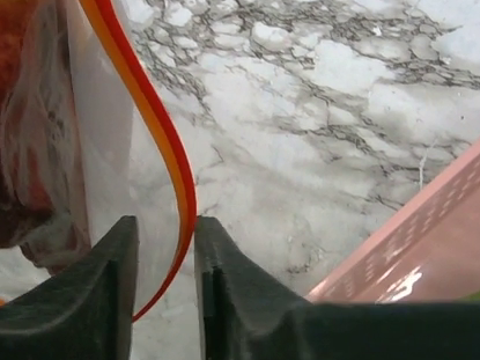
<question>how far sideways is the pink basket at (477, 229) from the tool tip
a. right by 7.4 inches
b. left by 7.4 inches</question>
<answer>a</answer>
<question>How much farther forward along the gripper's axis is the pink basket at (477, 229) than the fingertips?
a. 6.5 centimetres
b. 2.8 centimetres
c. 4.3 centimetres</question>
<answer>a</answer>
